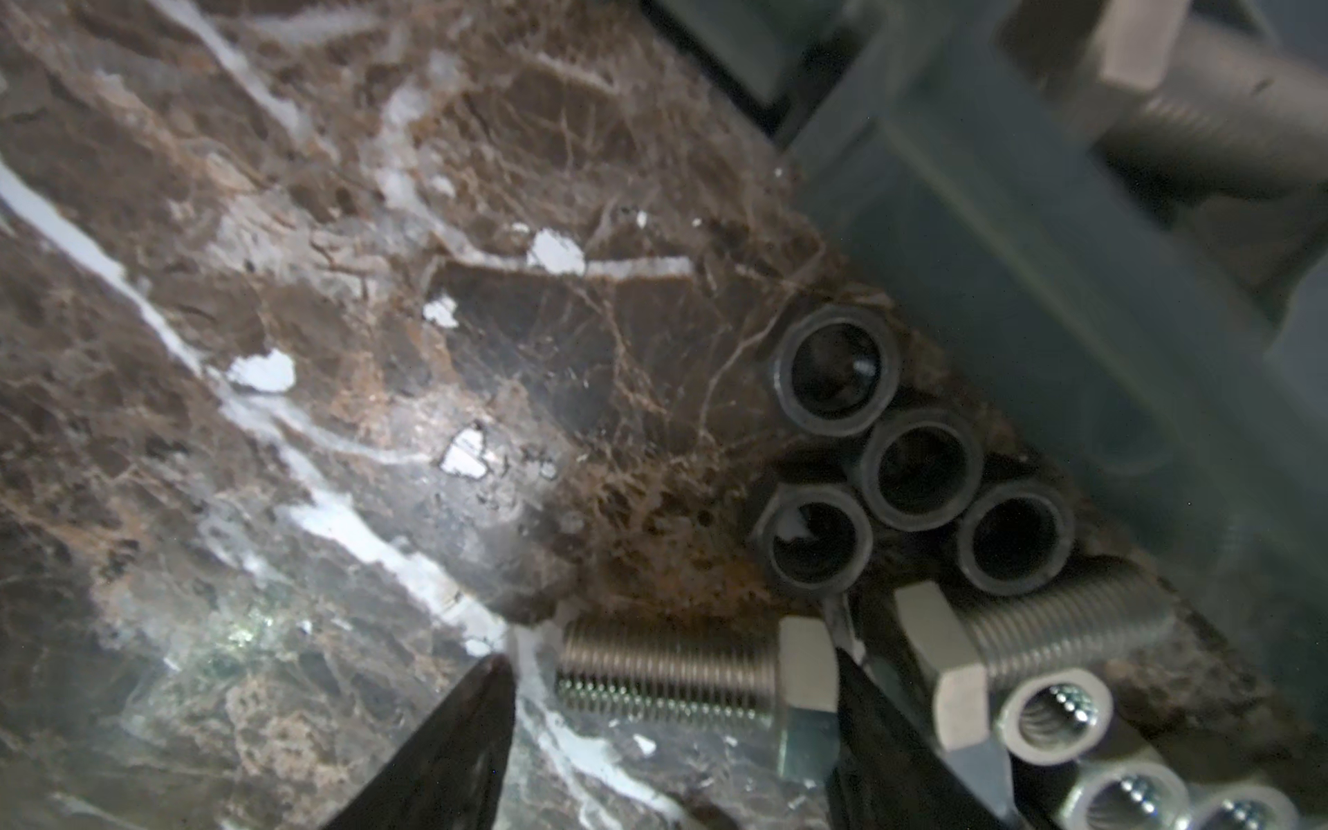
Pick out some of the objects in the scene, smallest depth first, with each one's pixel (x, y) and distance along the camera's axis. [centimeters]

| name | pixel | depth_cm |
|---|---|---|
| silver metal nut | [1095, 64] | 5.3 |
| silver metal nut | [954, 673] | 7.4 |
| silver hex bolt | [958, 655] | 7.6 |
| silver hex bolt | [783, 680] | 8.0 |
| silver metal nut | [835, 369] | 8.1 |
| silver metal nut | [1017, 535] | 8.8 |
| silver metal nut | [920, 465] | 8.9 |
| silver metal nut | [812, 538] | 8.9 |
| silver metal nut | [1052, 718] | 9.6 |
| silver metal nut | [1123, 783] | 9.7 |

